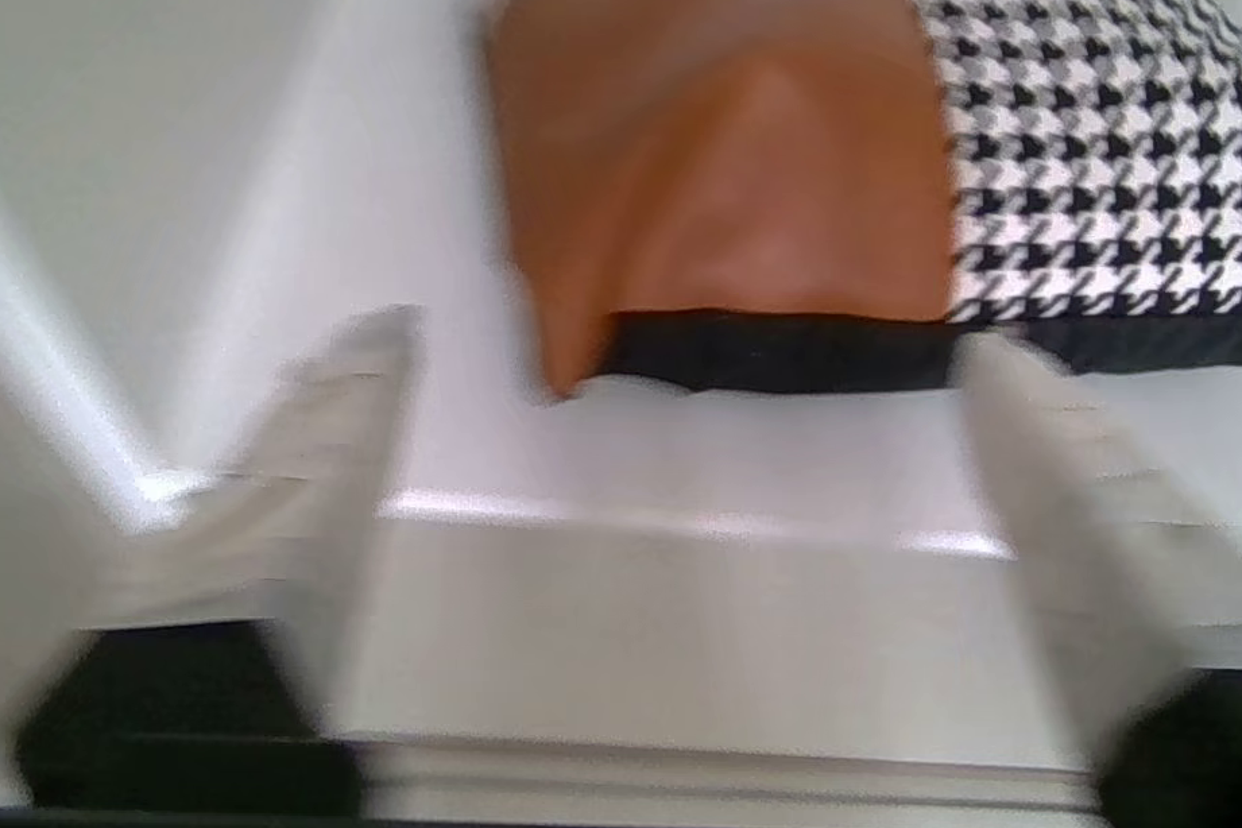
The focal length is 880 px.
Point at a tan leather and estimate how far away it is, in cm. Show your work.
Location: (720, 120)
Edges: (504, 178), (939, 92)
Apparent size = √((939 − 504)² + (178 − 92)²) = 443 px
Actual size ≈ 17.1 cm
Depth = focal length × actual size ÷ apparent size = 880 × 17.1 ÷ 443 = 34.0 cm
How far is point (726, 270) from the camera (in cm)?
32.9
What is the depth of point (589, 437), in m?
0.363
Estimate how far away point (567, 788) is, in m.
0.702
